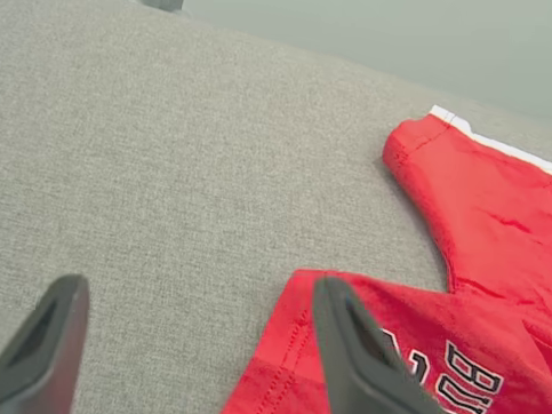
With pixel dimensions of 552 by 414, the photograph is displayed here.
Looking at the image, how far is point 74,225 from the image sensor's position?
241 millimetres

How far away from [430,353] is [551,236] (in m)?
0.155

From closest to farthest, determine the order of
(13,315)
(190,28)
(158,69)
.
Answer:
(13,315), (158,69), (190,28)

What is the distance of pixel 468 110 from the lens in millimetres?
480

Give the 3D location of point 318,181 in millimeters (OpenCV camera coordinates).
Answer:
(23, -14, 322)

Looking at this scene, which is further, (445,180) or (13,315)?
(445,180)

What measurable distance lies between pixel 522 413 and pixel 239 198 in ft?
0.512

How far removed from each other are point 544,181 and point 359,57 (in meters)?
0.453

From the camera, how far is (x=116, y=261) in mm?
235

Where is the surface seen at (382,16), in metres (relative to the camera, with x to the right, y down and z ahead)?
(0.133, -0.241, 0.768)

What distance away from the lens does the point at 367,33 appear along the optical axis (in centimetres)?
78.0

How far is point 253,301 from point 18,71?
0.648 feet

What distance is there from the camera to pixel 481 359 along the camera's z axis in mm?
229

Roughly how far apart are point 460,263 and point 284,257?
0.292 ft

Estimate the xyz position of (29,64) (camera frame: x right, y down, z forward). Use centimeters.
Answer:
(-14.5, -8.5, 32.1)

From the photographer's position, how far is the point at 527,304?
0.291m

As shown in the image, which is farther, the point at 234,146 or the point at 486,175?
the point at 486,175

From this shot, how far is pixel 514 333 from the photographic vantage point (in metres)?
0.239

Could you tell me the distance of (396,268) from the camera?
0.952 ft

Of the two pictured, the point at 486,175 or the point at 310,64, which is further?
the point at 310,64

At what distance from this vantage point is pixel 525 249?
33.1 centimetres

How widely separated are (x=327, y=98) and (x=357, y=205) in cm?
11.7

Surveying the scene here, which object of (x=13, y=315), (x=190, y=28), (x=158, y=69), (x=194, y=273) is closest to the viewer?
(x=13, y=315)
